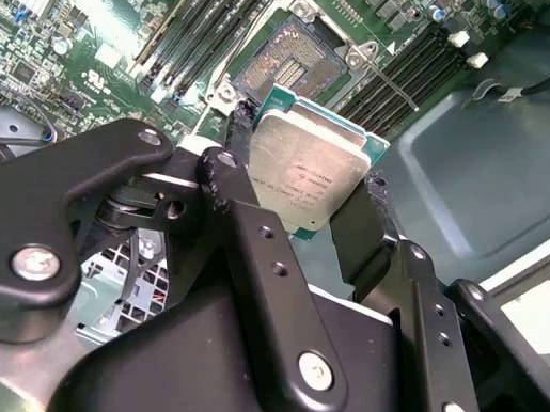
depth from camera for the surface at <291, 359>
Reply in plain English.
Somewhere near 6.3 centimetres.

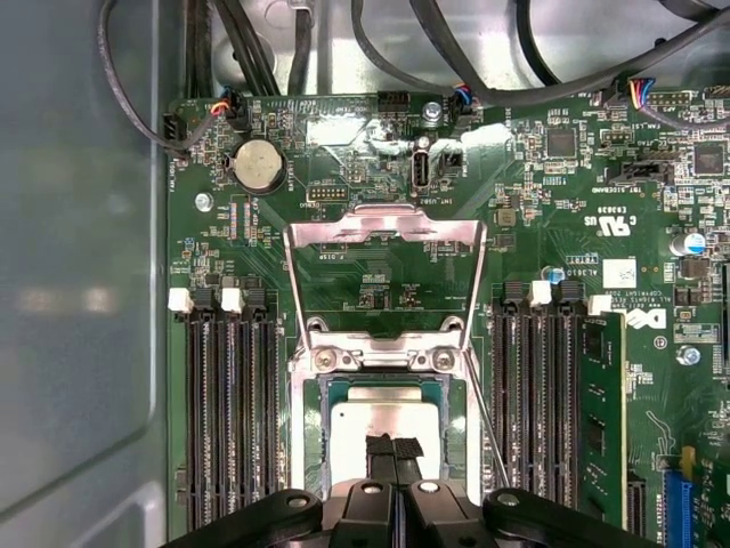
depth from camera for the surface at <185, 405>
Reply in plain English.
Somewhere near 18.4 centimetres.

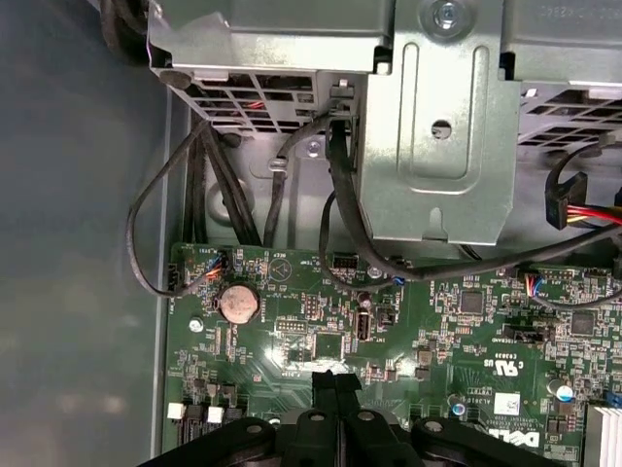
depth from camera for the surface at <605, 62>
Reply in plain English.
Somewhere near 12.1 centimetres.

